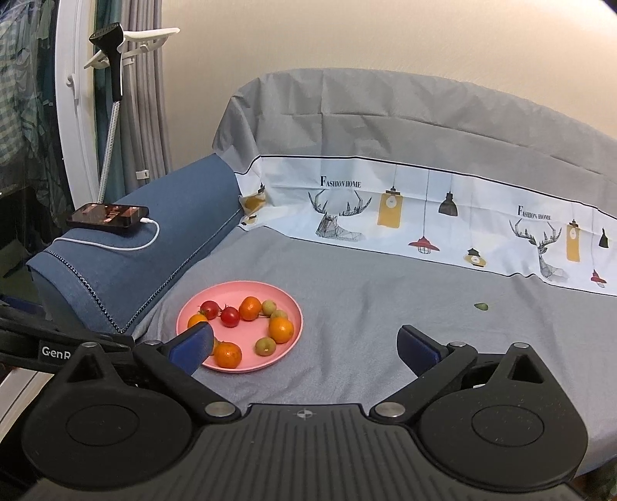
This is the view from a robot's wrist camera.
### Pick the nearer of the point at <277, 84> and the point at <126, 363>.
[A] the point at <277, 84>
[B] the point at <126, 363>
B

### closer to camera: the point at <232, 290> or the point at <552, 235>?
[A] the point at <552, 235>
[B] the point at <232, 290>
B

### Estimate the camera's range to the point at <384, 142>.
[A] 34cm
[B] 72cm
B

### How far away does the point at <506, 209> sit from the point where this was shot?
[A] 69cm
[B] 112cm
A

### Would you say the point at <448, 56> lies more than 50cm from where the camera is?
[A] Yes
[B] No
A

